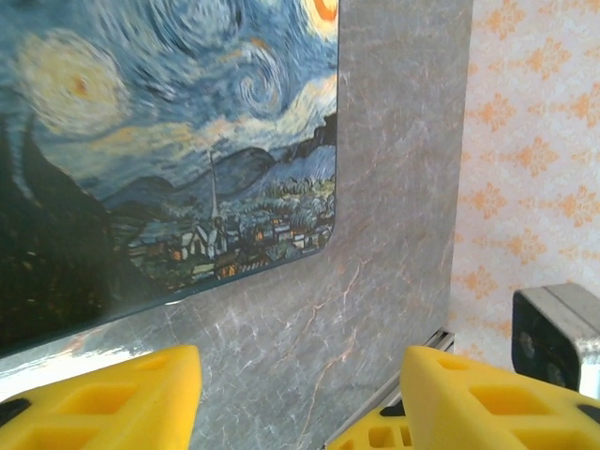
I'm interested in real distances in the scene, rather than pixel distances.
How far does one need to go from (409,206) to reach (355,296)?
0.143 m

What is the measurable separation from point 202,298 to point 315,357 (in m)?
0.144

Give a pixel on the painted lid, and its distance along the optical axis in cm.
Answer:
(141, 141), 10.0 cm

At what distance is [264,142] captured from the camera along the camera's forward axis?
136 millimetres

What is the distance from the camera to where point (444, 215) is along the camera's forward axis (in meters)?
0.548

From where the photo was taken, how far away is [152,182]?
0.341 feet

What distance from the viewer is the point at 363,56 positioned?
322mm

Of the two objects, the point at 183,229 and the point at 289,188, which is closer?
the point at 183,229

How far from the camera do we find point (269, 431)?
0.280 m

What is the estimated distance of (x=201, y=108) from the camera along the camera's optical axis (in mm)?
113

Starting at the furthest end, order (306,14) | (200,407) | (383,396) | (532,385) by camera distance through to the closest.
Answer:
(383,396), (200,407), (306,14), (532,385)

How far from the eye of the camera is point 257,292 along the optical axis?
0.827 feet

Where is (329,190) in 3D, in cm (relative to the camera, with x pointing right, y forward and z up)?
(1.6, 17.3, 1.6)

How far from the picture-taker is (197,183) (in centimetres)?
11.6

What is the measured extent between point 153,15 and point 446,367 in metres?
0.113

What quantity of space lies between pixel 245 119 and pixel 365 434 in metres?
0.135

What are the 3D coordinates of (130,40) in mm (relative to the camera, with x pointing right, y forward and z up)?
(-42, 94, 48)

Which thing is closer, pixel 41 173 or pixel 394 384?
pixel 41 173
